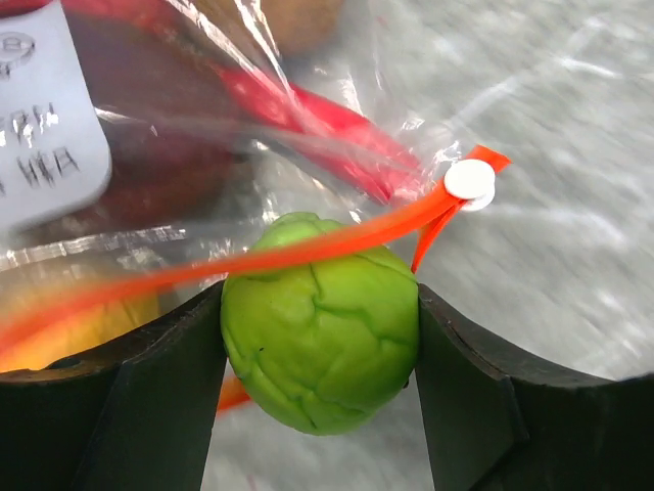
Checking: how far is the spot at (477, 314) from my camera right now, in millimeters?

185 millimeters

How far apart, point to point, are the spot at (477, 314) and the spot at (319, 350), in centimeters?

10.5 centimeters

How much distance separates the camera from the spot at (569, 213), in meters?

0.185 meters

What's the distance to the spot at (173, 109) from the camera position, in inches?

6.9 inches

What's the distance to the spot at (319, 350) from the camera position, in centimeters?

10.7 centimeters

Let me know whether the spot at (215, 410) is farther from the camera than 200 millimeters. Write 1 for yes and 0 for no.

0

